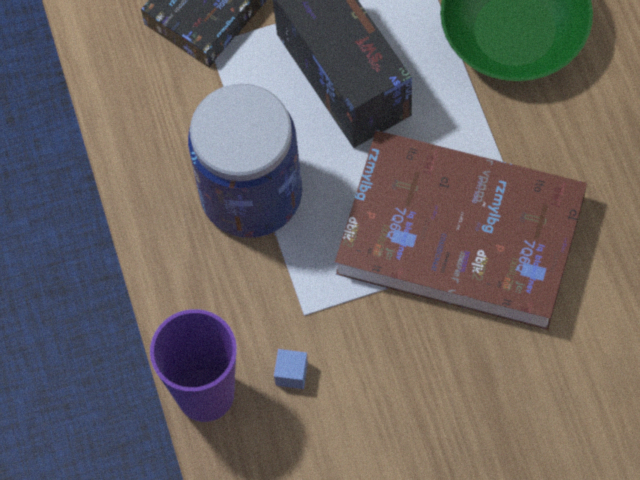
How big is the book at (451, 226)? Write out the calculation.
Physical size ≈ 18.5 cm
Edges: (354, 201), (567, 256)
Size in pixels = √((567 - 354)² + (256 - 201)²) = 220 px
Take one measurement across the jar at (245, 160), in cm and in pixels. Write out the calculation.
Physical size ≈ 8.6 cm
Edges: (193, 168), (298, 153)
Size in pixels = √((298 - 193)² + (168 - 153)²) = 106 px
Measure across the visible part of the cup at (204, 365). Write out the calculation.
Physical size ≈ 6.7 cm
Edges: (152, 363), (235, 367)
Size in pixels = √((235 - 152)² + (367 - 363)²) = 83 px
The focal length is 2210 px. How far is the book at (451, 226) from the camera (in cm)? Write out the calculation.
Depth = focal length · physical size / size in pixels = 2210 · 18.5 / 220 = 185.8 cm
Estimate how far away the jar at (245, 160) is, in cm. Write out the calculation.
Depth = focal length · physical size / size in pixels = 2210 · 8.6 / 106 = 179.3 cm
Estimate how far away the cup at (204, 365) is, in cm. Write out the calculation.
Depth = focal length · physical size / size in pixels = 2210 · 6.7 / 83 = 178.4 cm
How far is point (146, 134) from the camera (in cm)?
193.0
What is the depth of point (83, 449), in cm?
249.3
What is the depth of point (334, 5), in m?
1.882
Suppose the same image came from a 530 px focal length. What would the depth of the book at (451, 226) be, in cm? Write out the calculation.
Depth = focal length · physical size / size in pixels = 530 · 18.5 / 220 = 44.6 cm
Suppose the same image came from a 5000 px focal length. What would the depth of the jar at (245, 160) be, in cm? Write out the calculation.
Depth = focal length · physical size / size in pixels = 5000 · 8.6 / 106 = 405.7 cm
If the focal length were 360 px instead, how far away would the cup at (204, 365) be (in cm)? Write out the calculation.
Depth = focal length · physical size / size in pixels = 360 · 6.7 / 83 = 29.1 cm
